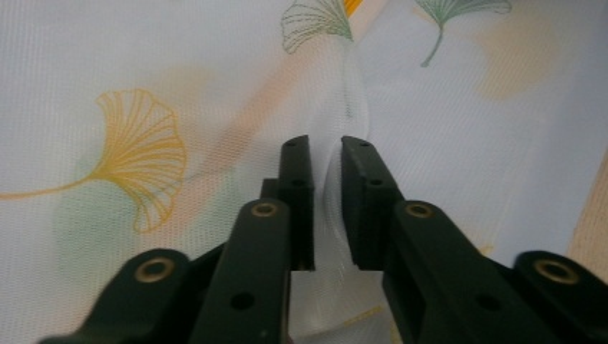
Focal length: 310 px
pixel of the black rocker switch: No black rocker switch in this image.
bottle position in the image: Bottle not visible.
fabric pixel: <337, 172>
